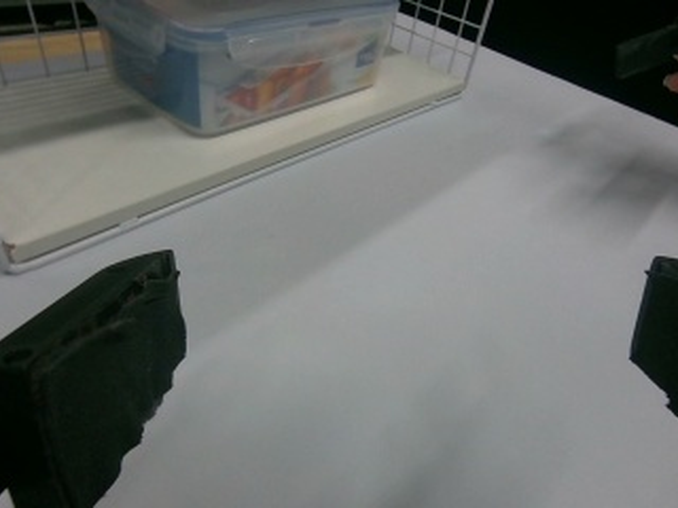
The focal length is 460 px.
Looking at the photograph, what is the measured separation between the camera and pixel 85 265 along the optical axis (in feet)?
0.733

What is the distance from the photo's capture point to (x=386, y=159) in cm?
33.5

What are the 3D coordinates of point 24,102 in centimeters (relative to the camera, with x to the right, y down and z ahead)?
(-19.6, -9.5, 29.7)

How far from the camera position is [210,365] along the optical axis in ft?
0.630

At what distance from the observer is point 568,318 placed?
23.8cm

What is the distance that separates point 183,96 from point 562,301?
24.9cm

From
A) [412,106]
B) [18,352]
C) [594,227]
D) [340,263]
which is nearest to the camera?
[18,352]

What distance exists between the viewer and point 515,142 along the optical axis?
1.274ft

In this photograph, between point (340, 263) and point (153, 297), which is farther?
point (340, 263)

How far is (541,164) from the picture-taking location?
14.41 inches

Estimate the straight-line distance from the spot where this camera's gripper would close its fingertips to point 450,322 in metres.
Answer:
0.122

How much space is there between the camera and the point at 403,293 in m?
0.237

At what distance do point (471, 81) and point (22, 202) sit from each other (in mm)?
421

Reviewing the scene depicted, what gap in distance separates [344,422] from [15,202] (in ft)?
0.614

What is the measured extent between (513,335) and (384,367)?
71mm

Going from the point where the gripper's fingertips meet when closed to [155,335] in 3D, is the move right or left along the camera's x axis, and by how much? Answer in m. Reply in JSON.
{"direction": "left", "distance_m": 0.047}

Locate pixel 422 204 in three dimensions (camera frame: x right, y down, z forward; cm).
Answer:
(5.5, -3.3, 30.0)

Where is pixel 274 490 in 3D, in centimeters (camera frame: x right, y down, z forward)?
(-2.2, 8.1, 15.8)

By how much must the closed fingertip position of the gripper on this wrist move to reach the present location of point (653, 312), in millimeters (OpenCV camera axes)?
(42, 3, -32)

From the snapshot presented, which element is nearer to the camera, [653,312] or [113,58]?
[653,312]

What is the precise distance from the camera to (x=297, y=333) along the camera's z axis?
0.688 feet

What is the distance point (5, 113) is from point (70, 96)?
4.0 cm

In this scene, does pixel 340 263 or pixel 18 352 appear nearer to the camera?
pixel 18 352

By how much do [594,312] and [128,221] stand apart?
0.830 feet

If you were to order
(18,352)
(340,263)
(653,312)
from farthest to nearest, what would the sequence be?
(340,263), (653,312), (18,352)

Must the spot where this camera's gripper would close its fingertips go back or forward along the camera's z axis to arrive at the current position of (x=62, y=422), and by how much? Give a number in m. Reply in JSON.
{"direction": "back", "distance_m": 0.053}

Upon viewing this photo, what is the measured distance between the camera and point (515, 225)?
296 mm
